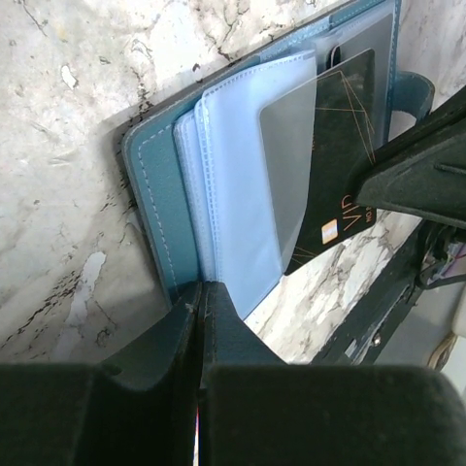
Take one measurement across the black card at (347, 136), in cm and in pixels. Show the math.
Physical size ≈ 8.6 cm
Opposite edges: (329, 247), (362, 52)
Size in the image = √((362 − 329)² + (247 − 52)²) = 198 px
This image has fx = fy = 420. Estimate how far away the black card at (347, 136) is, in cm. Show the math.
Distance = focal length × physical size ÷ size in the image = 420 × 8.6 ÷ 198 = 18.2 cm
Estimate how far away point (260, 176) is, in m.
0.143
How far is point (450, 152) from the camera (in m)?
0.176
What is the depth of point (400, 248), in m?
0.350
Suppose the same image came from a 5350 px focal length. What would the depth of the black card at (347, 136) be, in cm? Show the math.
Distance = focal length × physical size ÷ size in the image = 5350 × 8.6 ÷ 198 = 232.4 cm
